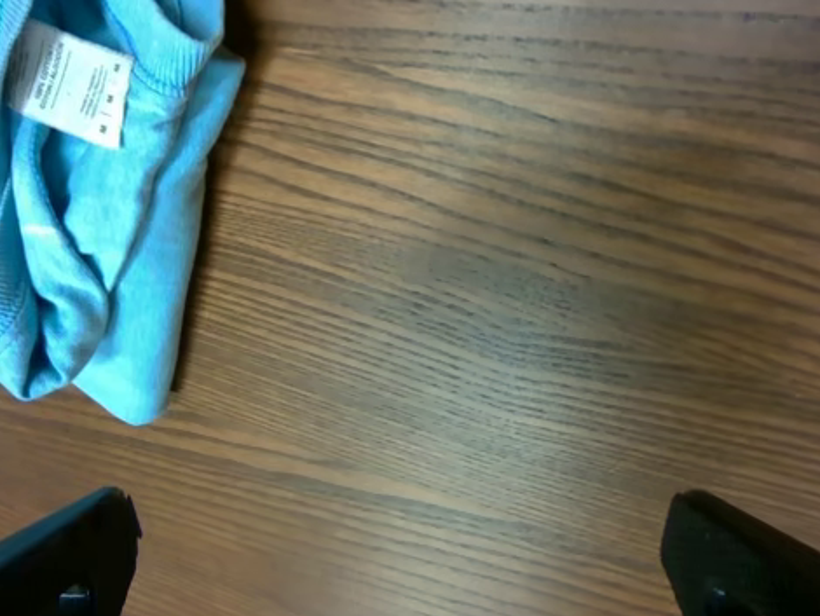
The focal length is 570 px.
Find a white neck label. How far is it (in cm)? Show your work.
Location: (75, 84)
Edges: (55, 127), (87, 42)
Apparent size = √((87 - 55)² + (127 - 42)²) = 91 px
Physical size ≈ 2.7 cm
Depth = focal length · physical size / apparent size = 570 · 2.7 / 91 = 16.9 cm
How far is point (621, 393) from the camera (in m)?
0.194
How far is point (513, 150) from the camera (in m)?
0.172
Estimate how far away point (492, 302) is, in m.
0.195
